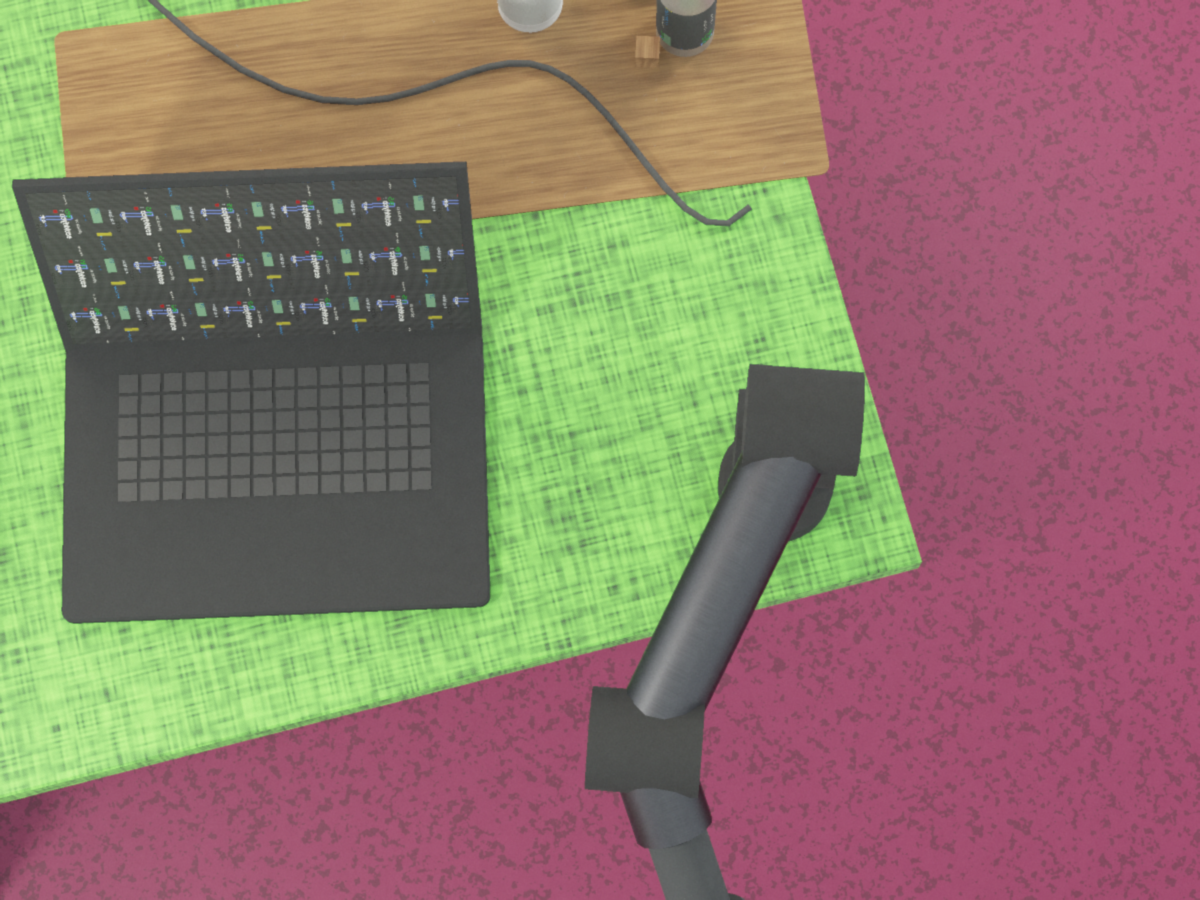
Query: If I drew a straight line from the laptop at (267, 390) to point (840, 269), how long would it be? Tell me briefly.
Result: The estimated distance from point (840, 269) to the laptop at (267, 390) is 91 centimeters.
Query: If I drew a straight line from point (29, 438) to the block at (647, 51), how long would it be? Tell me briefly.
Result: The estimated distance from the block at (647, 51) to point (29, 438) is 63 centimeters.
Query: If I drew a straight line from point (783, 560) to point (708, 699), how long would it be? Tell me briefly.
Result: The estimated distance from point (708, 699) to point (783, 560) is 37 centimeters.
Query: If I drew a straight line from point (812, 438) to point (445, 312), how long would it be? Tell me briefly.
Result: The estimated distance from point (445, 312) to point (812, 438) is 51 centimeters.
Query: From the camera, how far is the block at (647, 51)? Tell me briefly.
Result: In camera coordinates, the block at (647, 51) has a depth of 224 centimeters.
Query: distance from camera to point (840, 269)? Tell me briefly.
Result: The range from the camera to point (840, 269) is 288 centimeters.
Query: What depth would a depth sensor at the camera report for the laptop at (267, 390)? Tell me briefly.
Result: Seen from the camera, the laptop at (267, 390) lies at a depth of 217 centimeters.
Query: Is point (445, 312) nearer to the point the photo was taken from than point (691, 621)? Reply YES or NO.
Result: NO.
